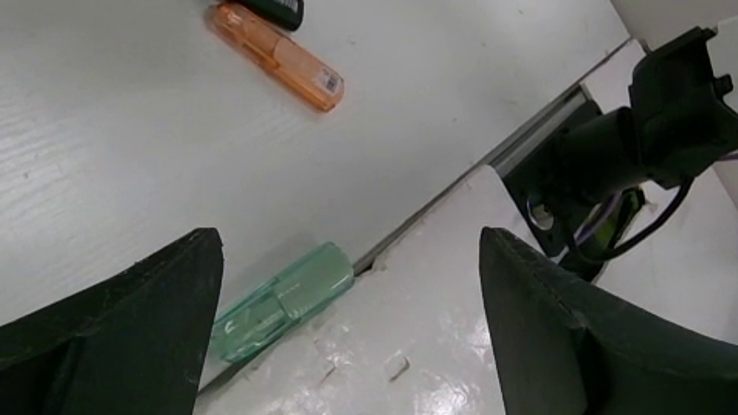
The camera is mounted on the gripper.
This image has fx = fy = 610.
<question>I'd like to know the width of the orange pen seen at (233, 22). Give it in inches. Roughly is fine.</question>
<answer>1 inch.</answer>
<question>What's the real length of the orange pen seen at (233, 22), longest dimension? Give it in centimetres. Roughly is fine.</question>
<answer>9 centimetres.</answer>
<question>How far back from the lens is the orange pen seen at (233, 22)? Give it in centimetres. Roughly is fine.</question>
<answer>32 centimetres.</answer>
